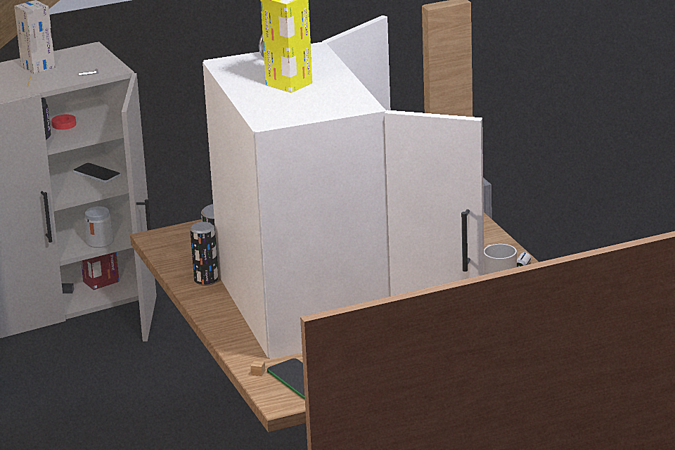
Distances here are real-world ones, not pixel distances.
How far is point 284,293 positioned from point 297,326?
85 millimetres

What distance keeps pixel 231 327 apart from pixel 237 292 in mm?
91

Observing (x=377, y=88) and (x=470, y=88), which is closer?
(x=377, y=88)

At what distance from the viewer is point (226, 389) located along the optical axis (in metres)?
6.09

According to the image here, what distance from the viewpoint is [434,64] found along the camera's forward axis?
19.233 ft

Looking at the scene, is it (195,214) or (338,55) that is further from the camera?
(195,214)

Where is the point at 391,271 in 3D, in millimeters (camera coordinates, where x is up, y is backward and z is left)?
(-96, -4452, -112)

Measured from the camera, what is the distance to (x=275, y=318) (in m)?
4.42

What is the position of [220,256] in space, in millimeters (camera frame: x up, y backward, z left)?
(-68, -4747, 256)

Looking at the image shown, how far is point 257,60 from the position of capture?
4.58m

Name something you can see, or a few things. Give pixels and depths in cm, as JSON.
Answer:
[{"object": "battery", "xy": [523, 259], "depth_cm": 475.6}]

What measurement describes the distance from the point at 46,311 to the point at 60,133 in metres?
0.53

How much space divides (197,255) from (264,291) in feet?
1.23

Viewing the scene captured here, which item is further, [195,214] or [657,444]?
[195,214]

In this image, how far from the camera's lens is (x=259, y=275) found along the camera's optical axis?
4.41 m

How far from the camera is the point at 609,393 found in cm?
418.7

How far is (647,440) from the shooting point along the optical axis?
4.27 metres

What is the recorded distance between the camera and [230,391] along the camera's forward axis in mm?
6084
